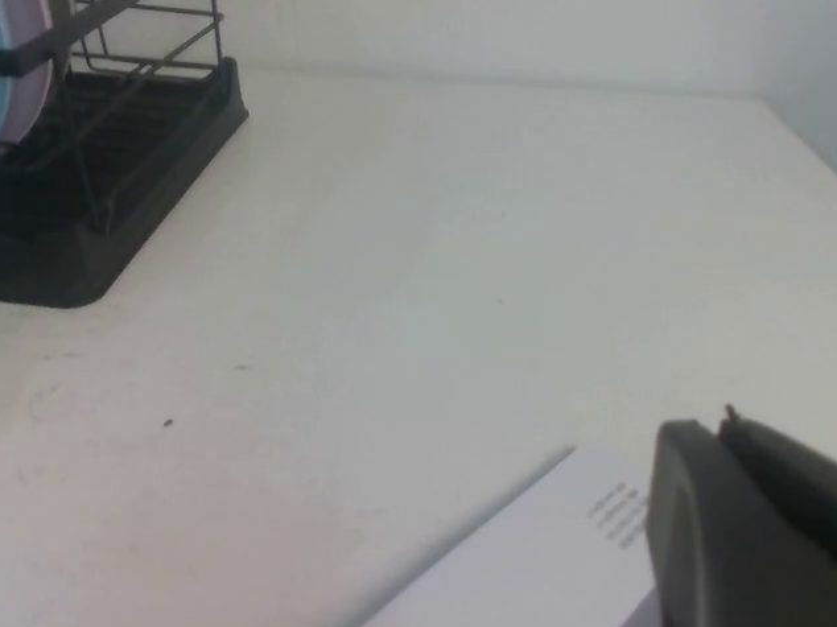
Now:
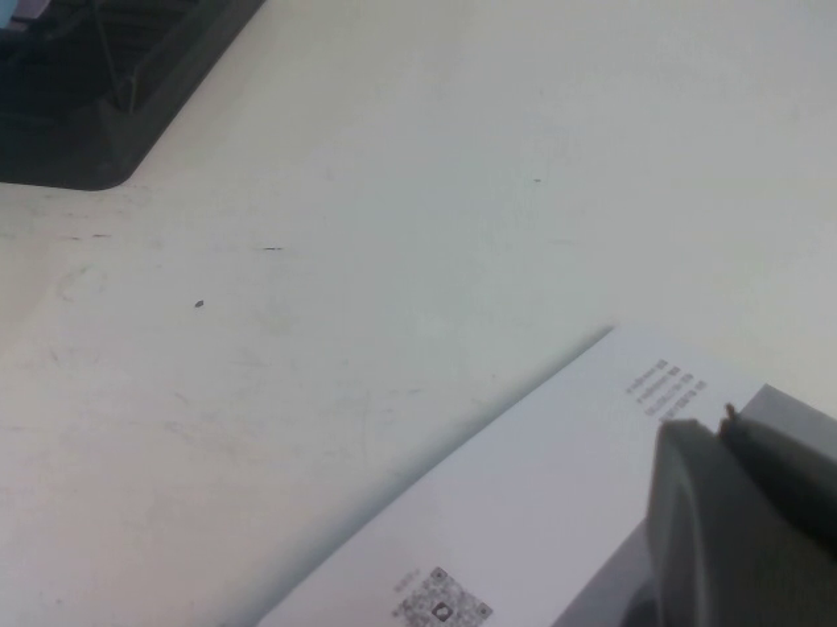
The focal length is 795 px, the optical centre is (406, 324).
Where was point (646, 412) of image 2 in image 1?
[606, 537]
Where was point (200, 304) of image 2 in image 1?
[168, 423]
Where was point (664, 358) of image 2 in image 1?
[623, 481]
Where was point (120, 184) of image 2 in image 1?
[94, 302]
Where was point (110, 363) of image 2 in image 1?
[76, 486]
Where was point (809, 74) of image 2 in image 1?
[752, 201]
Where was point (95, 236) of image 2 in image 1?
[66, 355]
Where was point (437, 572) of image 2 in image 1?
out of view
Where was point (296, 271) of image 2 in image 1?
[265, 390]
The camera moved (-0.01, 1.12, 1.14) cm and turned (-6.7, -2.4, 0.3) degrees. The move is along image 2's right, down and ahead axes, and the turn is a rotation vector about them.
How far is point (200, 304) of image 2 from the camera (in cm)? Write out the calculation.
Match in image 1: (168, 423)
Lens distortion: small
With the camera's turn undone = (168, 423) rotated by (6.7, 2.4, -0.3) degrees = (206, 330)
Parallax in y = 330 − 304 = 26 px
Pixels from centre = 330 − 324 = 6 px
Depth = (focal length × move down − pixels from centre × move ahead) ÷ parallax = (795 × 1.12 − 6 × 1.14) ÷ 26 = (890.4 − 6.84) ÷ 26 = 883.56 ÷ 26 = 34.0 cm
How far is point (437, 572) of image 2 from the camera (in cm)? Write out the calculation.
Match in image 1: out of view, so can't triangulate
Depth ≈ 23.9 cm
